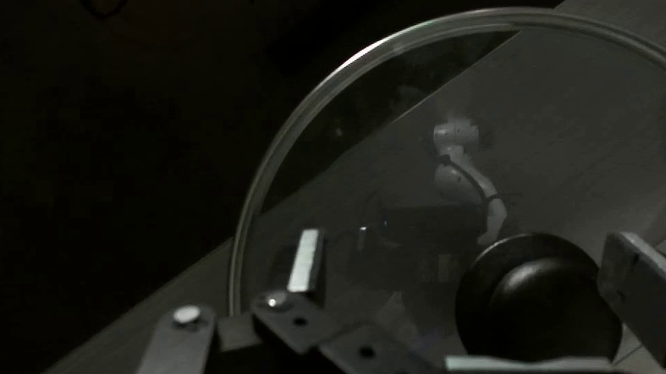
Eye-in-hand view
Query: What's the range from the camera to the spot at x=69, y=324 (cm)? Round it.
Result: It's 110 cm away.
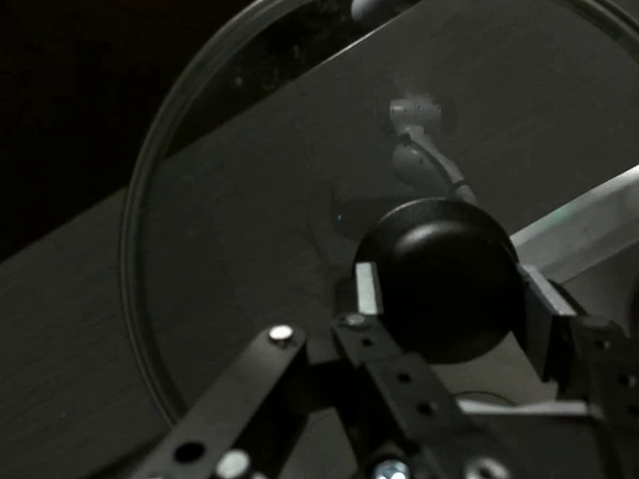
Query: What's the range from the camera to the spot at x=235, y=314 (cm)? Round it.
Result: It's 24 cm away.
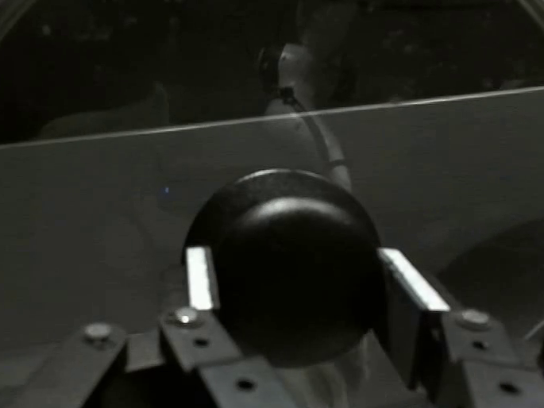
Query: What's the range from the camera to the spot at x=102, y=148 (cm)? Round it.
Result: It's 20 cm away.
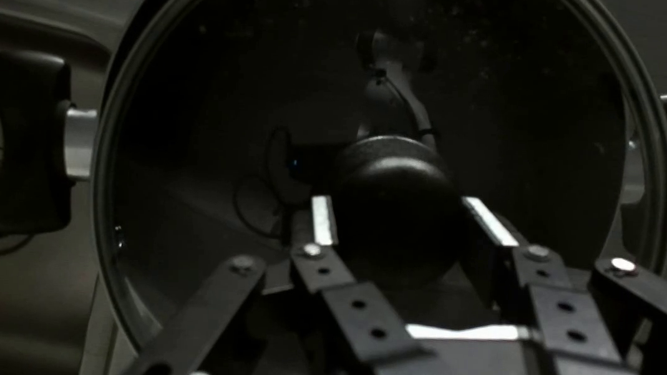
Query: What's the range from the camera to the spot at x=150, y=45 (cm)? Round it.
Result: It's 18 cm away.
